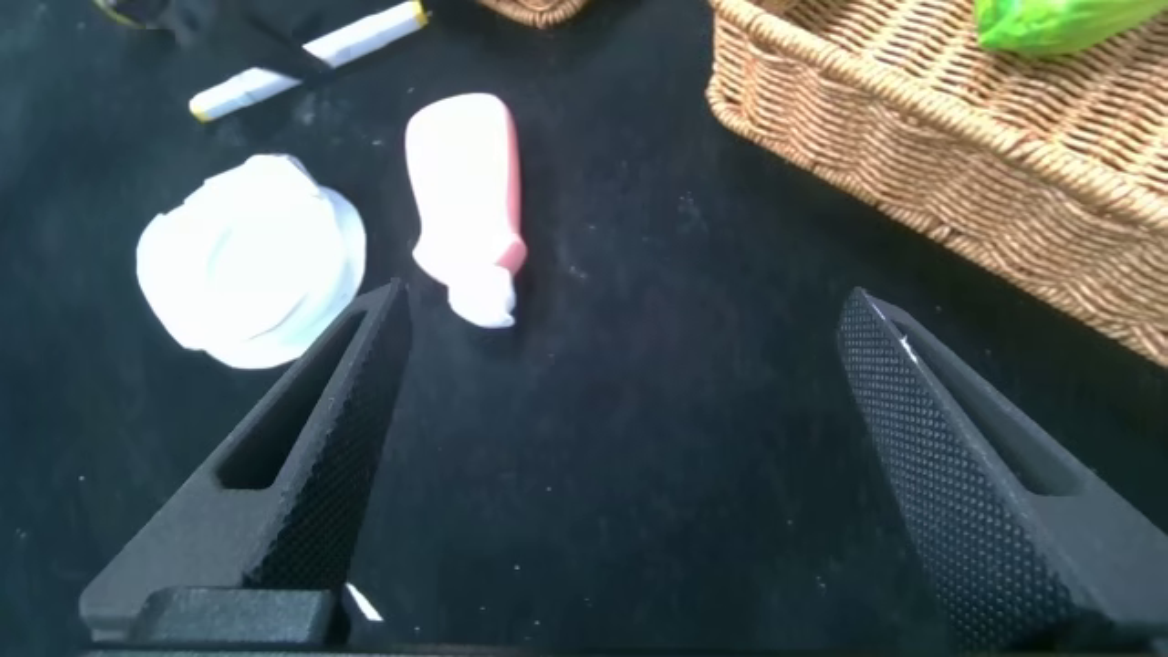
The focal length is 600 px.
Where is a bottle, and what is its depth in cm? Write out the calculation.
Pixel: (460, 134)
Endpoints: (420, 216), (519, 208)
Size in pixels = √((519 - 420)² + (216 - 208)²) = 99 px
Physical size ≈ 4.7 cm
Distance from the camera = focal length · physical size / size in pixels = 600 · 4.7 / 99 = 28.5 cm
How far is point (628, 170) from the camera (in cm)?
29.0
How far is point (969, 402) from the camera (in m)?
0.094
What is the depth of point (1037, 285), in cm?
22.5
